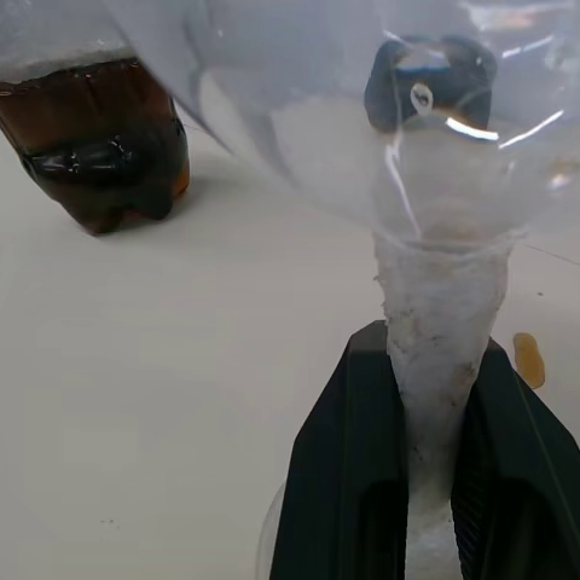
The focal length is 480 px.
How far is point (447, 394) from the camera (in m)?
0.067
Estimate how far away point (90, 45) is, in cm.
18.4
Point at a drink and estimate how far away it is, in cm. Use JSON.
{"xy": [96, 132], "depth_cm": 19.7}
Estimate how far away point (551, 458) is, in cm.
6.0
